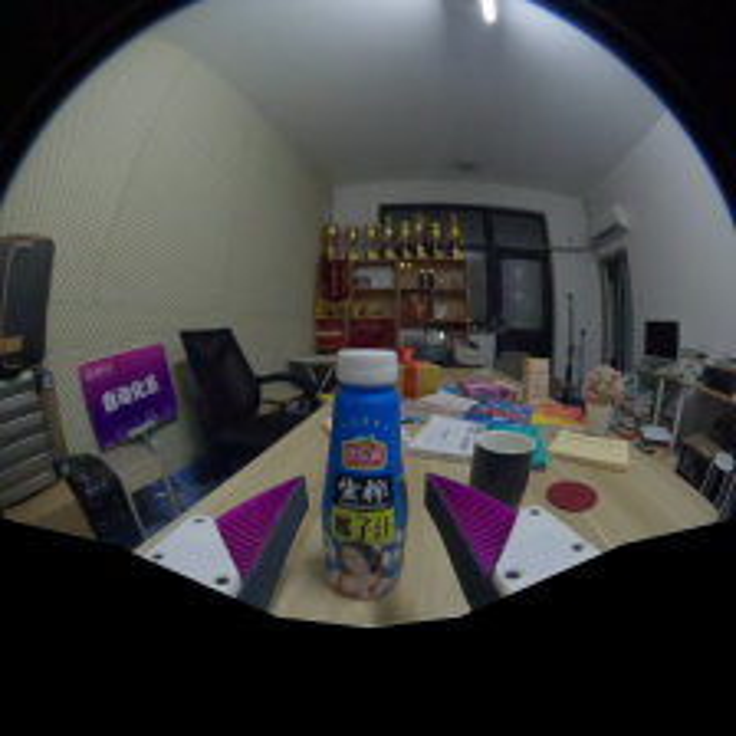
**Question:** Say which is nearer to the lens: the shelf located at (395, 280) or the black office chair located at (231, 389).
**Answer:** the black office chair

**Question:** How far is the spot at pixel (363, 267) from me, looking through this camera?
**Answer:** 3.24 metres

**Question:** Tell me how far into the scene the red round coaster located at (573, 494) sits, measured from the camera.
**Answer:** 0.31 metres

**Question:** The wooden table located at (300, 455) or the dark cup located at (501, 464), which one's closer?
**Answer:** the dark cup

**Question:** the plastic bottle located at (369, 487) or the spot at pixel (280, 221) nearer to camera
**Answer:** the plastic bottle located at (369, 487)

